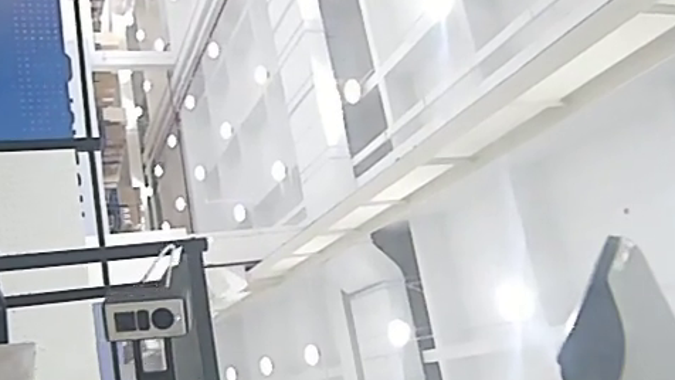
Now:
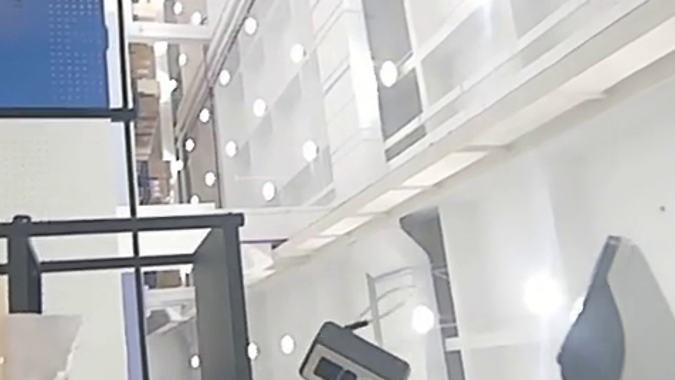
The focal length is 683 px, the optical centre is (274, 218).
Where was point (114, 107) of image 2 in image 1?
[78, 136]
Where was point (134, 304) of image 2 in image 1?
[105, 333]
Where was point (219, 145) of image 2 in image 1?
[187, 169]
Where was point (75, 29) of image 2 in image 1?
[35, 60]
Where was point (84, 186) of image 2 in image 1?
[52, 217]
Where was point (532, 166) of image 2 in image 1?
[497, 175]
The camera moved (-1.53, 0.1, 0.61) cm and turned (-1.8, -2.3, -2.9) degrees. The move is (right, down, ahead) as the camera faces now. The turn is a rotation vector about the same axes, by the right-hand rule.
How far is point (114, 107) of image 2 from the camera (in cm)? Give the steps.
Match in image 1: (78, 136)
Lens distortion: small
Without the rotation = (78, 136) rotated by (1.8, 2.3, 2.9) degrees = (111, 106)
Shift in x = 111 - 114 = -3 px, too small to triangulate
Depth ≈ 333.8 cm
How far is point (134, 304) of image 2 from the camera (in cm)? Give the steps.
Match in image 1: (105, 333)
Lens distortion: small
Without the rotation = (105, 333) rotated by (1.8, 2.3, 2.9) degrees = (130, 302)
Shift in x = 130 - 134 = -4 px, too small to triangulate
Depth ≈ 322.1 cm
